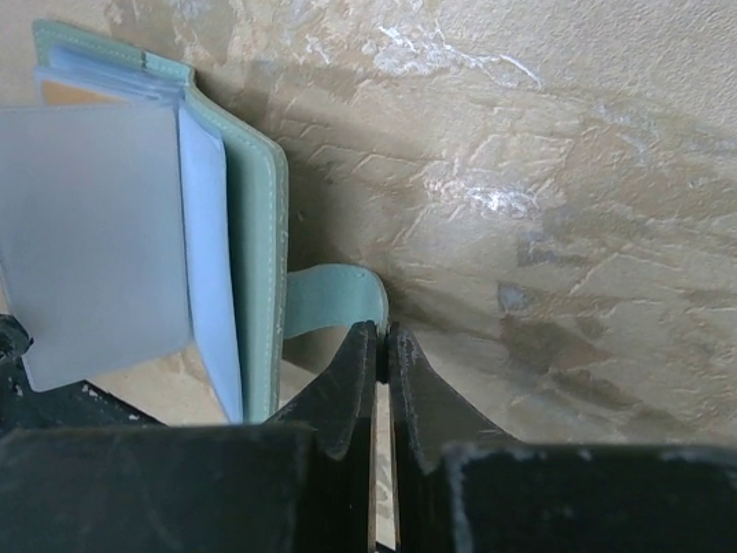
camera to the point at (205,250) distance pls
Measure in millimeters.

Its depth is about 161 mm.

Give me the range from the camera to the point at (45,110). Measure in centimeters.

About 14.6 cm.

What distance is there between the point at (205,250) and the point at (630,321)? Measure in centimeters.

They're about 11.8 cm apart.

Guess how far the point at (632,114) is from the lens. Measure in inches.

Estimated at 4.5 in.

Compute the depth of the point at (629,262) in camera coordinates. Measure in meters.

It's 0.125 m away.

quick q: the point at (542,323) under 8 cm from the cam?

No

